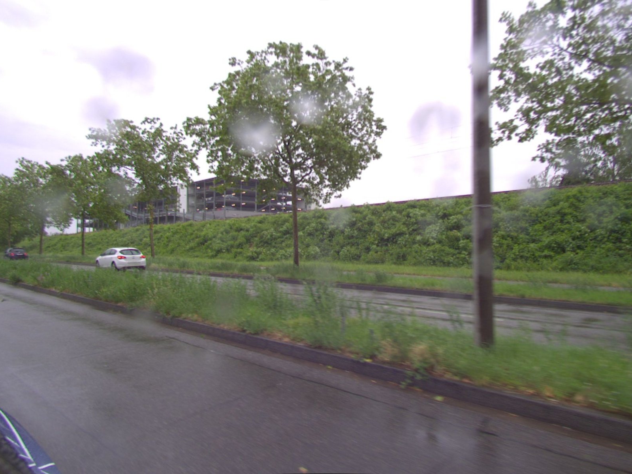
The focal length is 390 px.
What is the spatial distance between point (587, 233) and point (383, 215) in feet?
53.2

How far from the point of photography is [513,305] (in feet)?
35.0

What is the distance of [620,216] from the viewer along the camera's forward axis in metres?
21.8

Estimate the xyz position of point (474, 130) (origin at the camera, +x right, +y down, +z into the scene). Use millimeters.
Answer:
(1815, -1180, 4464)

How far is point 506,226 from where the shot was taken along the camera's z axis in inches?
1030

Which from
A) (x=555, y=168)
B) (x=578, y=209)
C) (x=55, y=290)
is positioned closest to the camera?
(x=55, y=290)

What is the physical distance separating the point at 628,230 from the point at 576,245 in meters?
2.71

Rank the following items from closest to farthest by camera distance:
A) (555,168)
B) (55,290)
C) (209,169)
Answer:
(55,290) → (209,169) → (555,168)

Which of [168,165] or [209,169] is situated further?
[168,165]

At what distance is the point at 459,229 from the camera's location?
2846cm

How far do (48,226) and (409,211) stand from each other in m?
47.2

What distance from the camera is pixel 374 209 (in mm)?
37967

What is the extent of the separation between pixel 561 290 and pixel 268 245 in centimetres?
3239

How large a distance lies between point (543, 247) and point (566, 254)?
118 centimetres

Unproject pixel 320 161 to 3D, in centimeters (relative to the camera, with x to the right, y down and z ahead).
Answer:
(21, -342, 1837)

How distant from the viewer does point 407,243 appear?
29.5 meters

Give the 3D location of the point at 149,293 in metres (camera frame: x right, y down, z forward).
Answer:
(-3.65, 1.20, 8.78)

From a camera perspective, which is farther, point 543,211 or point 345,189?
point 543,211

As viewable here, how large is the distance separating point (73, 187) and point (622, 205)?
4359 centimetres

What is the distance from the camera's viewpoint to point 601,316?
31.3 feet

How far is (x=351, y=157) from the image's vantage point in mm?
17413

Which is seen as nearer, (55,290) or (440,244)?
(55,290)

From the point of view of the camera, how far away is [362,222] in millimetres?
36632
